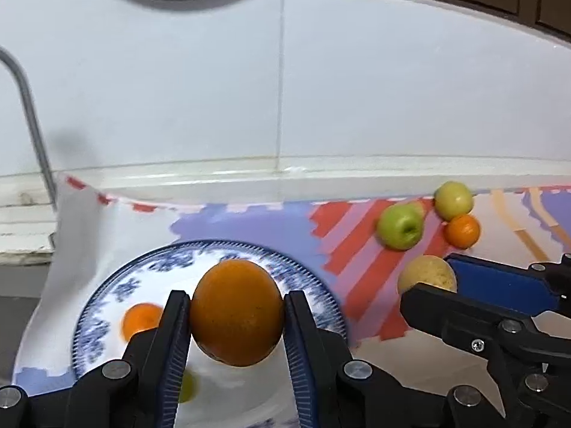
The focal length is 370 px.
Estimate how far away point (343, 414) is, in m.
0.070
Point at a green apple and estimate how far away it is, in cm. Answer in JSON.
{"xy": [402, 220], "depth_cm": 34.5}
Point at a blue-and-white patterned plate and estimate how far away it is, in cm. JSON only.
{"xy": [241, 413], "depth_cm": 22.5}
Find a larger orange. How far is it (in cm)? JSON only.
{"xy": [235, 304], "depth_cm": 10.8}
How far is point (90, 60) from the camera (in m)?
0.330
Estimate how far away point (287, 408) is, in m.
0.224
